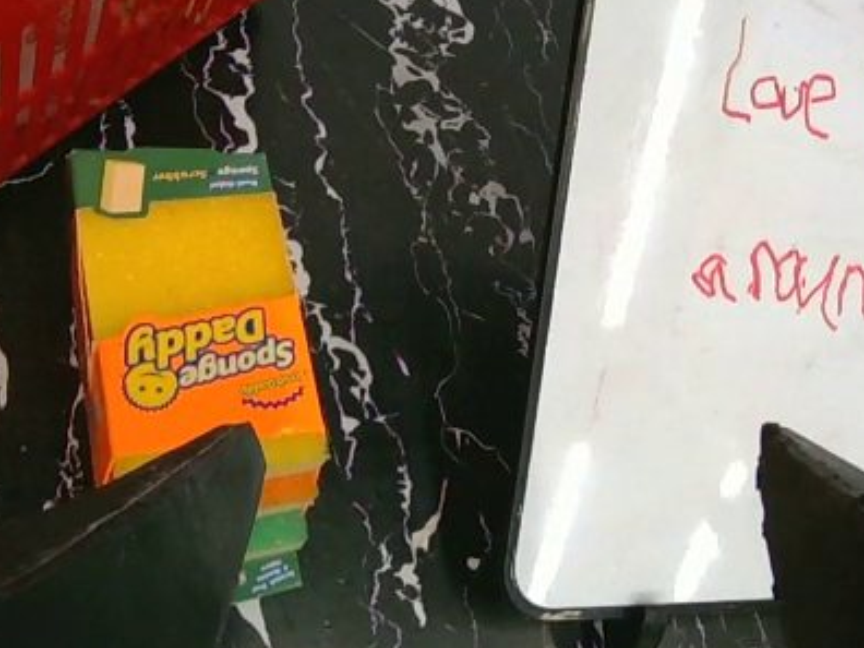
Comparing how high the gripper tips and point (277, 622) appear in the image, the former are higher.
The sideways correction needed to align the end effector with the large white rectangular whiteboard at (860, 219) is 6.5 in right.
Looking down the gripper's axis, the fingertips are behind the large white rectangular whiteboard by 8.6 in.
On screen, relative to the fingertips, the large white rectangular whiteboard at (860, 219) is higher.
